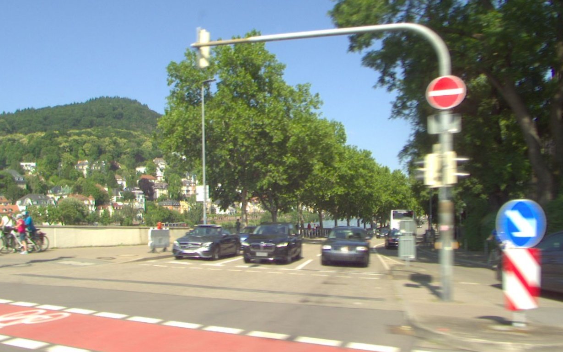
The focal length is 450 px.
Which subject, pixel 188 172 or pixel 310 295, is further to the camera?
pixel 188 172

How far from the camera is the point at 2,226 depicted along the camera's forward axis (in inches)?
700

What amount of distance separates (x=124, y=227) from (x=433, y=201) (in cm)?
3623

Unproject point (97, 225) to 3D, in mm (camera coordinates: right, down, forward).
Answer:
(-10058, 2572, 23645)

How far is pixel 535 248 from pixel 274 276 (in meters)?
7.70

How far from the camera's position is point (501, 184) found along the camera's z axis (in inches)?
916

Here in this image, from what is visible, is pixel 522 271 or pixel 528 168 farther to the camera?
pixel 528 168

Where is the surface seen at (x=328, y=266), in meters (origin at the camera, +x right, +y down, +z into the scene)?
(1.73, 3.24, 16.70)

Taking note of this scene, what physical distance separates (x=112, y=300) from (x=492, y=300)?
25.0 feet

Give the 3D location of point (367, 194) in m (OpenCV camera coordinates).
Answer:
(13.41, 2.94, 71.85)

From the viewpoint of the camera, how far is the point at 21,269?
41.9ft

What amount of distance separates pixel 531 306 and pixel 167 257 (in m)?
15.0

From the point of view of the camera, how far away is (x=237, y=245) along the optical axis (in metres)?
20.8

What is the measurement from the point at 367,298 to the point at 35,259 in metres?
11.7

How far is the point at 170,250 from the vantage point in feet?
67.4

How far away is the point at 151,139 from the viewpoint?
38212 millimetres

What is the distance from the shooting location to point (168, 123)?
34.8 m

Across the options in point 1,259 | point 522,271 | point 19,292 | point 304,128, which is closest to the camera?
point 522,271

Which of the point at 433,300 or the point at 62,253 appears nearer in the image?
the point at 433,300

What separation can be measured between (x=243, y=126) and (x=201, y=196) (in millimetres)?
8108

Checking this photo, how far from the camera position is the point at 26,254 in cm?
1646

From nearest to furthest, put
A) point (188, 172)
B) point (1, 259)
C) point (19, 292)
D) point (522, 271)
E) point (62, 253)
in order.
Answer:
point (522, 271) < point (19, 292) < point (1, 259) < point (62, 253) < point (188, 172)

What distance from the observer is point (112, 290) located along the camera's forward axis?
9.38 metres
